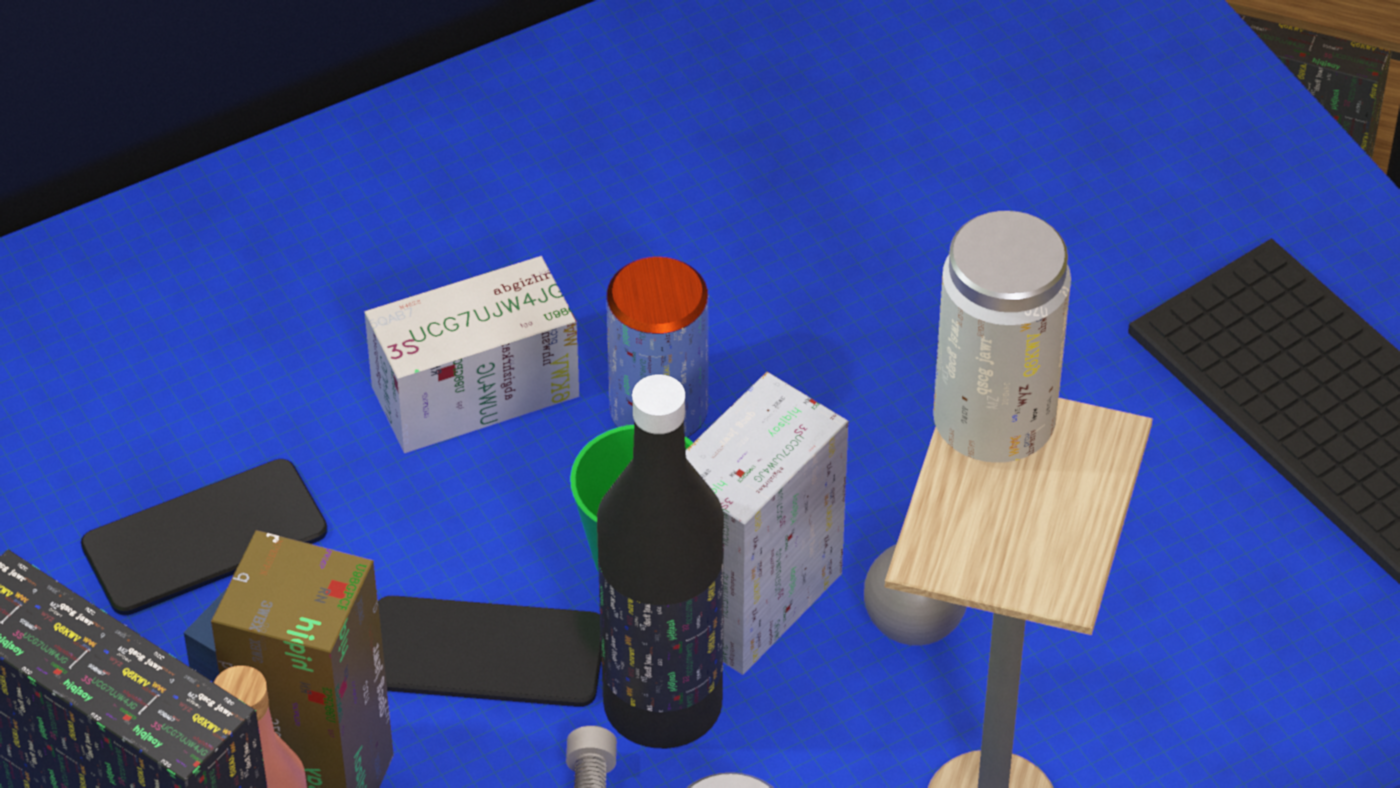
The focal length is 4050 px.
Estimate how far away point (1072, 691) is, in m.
2.567
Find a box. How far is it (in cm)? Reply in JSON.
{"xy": [774, 510], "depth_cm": 248.2}
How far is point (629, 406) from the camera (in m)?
2.669
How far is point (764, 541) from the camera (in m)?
2.493
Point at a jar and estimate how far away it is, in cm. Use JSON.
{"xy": [1001, 336], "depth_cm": 219.5}
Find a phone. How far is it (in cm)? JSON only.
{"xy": [490, 650], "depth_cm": 257.8}
